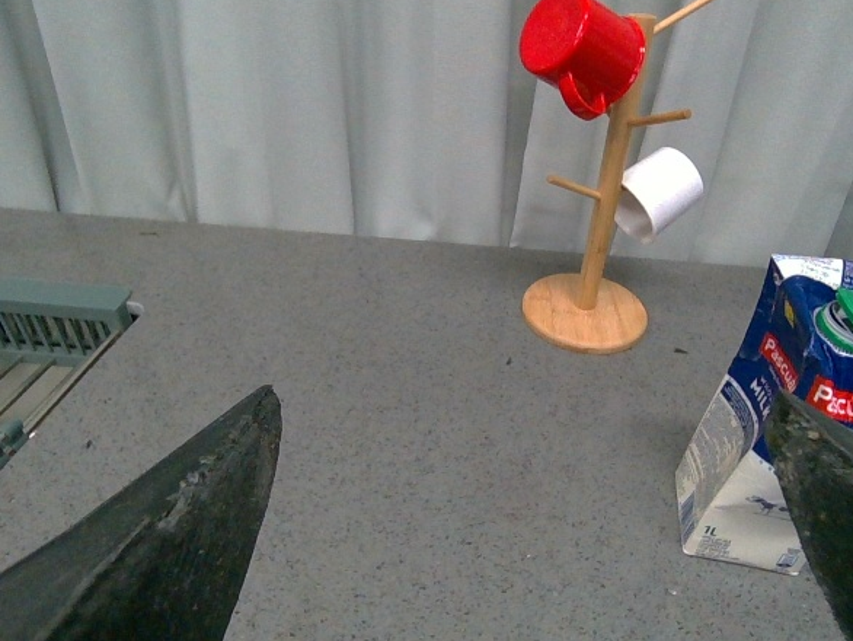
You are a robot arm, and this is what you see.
Should you shift left or right to be lined up with the red cup at x=584, y=48?
Right.
Along the approach direction, how far must the gripper still advance to reach the red cup at x=584, y=48?
14 inches.
